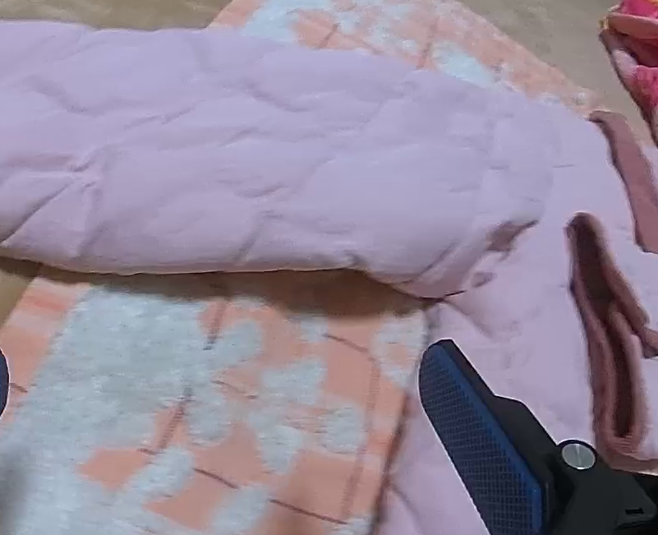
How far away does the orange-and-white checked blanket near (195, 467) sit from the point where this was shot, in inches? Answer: Approximately 7.0 inches.
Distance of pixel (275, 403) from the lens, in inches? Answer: I'd estimate 8.1 inches.
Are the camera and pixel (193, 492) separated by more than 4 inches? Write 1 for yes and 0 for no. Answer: 1
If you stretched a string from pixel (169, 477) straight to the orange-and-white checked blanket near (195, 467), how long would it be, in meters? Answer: Just about 0.011 meters.
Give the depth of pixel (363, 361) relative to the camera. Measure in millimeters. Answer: Maybe 233 millimeters.
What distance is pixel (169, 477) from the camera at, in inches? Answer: Maybe 6.7 inches.
